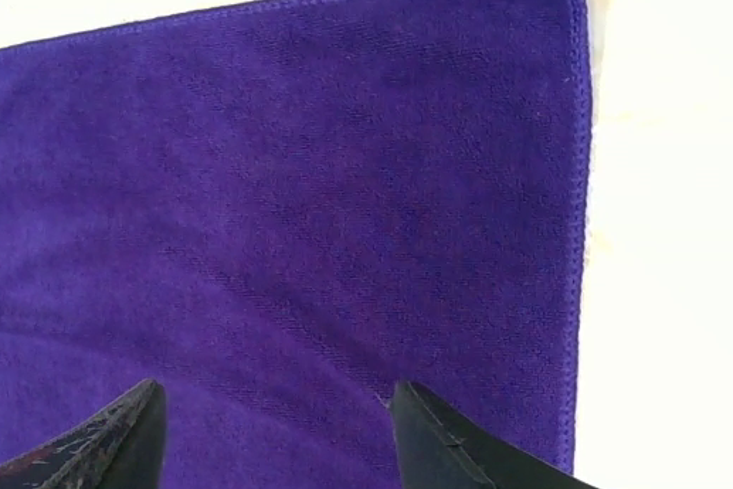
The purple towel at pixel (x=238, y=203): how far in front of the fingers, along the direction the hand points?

121 mm.

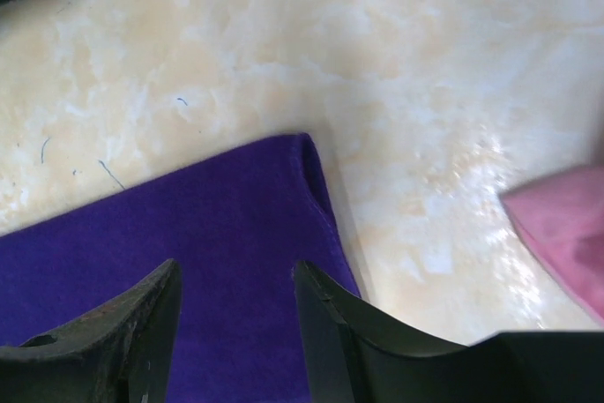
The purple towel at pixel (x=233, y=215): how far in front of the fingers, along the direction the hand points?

53 mm.

